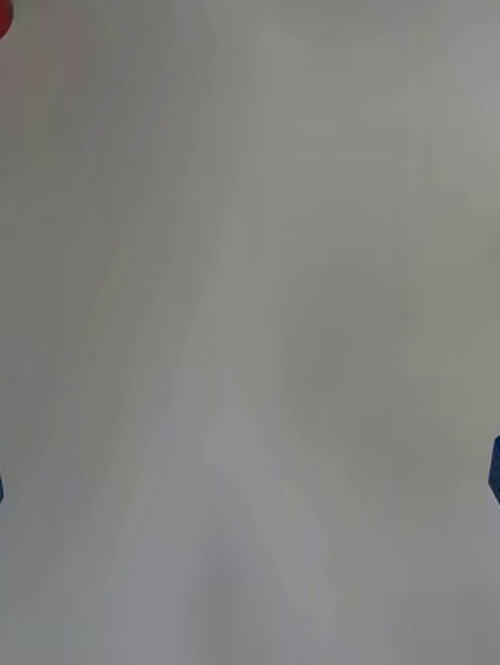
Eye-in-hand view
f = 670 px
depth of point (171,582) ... 14 inches
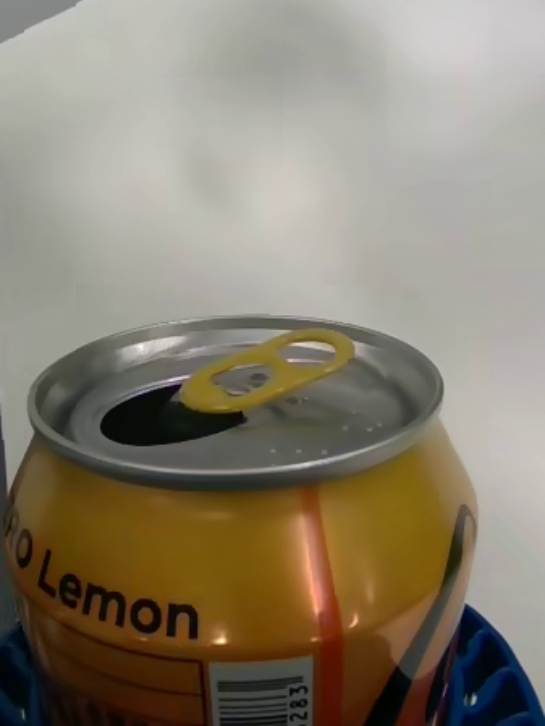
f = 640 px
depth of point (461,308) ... 14 inches
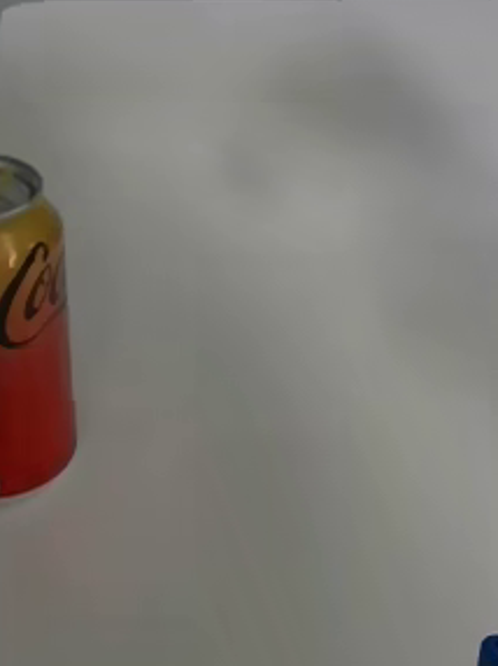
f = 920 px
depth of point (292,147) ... 26 inches
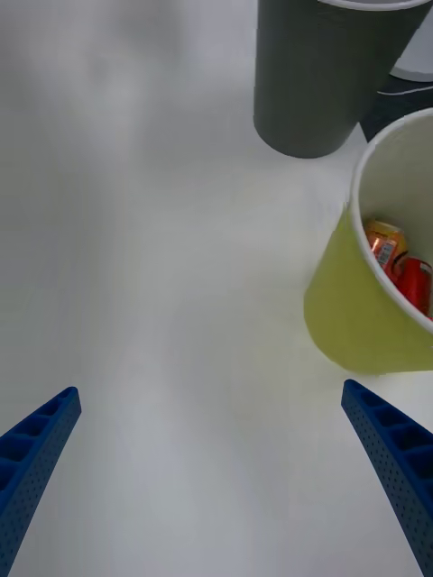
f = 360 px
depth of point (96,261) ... 19 inches
